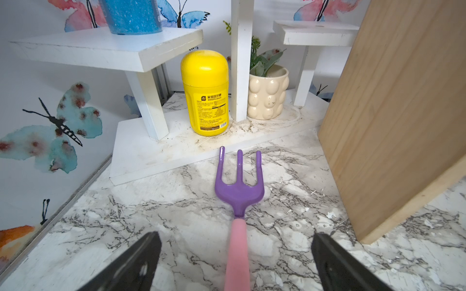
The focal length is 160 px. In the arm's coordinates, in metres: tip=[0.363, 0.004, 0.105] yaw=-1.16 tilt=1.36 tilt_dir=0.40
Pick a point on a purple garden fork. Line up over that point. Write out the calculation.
Purple garden fork: at (238, 194)
Where the gripper would land: (233, 279)
Gap right in the picture ≈ 0.007 m
Gap up in the picture ≈ 0.092 m
Picture right, in the arm's axes = (cos(yaw), sin(yaw)) = (cos(-1.16), sin(-1.16)) = (0.399, -0.917)
Picture up, in the arm's axes = (-sin(yaw), cos(yaw)) = (0.917, 0.399)
Move = gap right · picture right + gap up · picture up = 0.007 · (0.399, -0.917) + 0.092 · (0.917, 0.399) = (0.087, 0.030) m
Target = tip + move = (0.363, 0.004) + (0.087, 0.030) = (0.450, 0.034) m
Length of the move = √(0.087² + 0.030²) = 0.092 m
Already lined up (within 0.02 m)? 0.092 ≥ 0.02, so no
